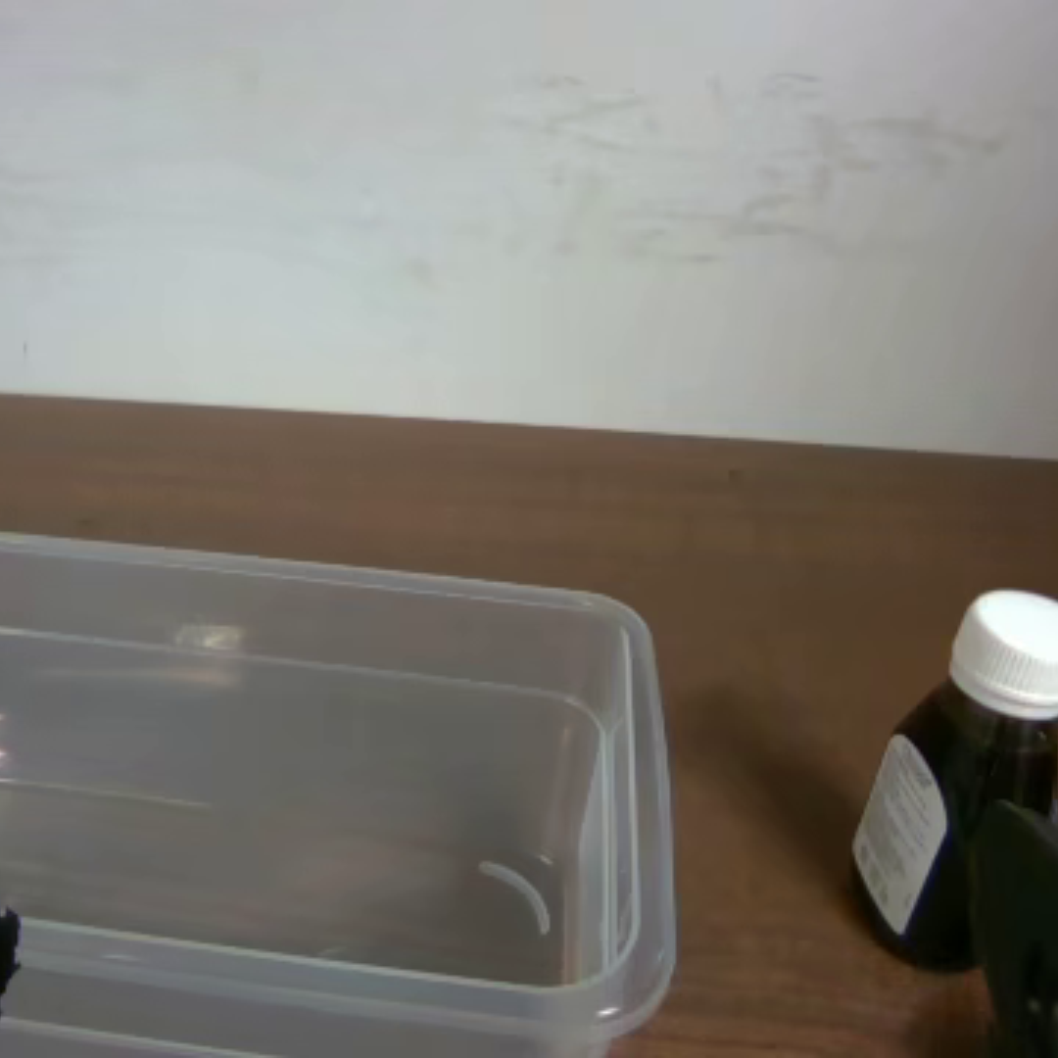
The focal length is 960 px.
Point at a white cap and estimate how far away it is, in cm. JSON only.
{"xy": [1024, 650], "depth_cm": 23.2}
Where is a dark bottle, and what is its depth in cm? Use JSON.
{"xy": [971, 753], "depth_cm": 24.9}
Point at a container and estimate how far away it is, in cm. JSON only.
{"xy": [301, 774], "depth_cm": 31.1}
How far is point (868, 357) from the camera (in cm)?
59.5
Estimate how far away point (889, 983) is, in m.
0.274
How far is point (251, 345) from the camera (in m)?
0.636
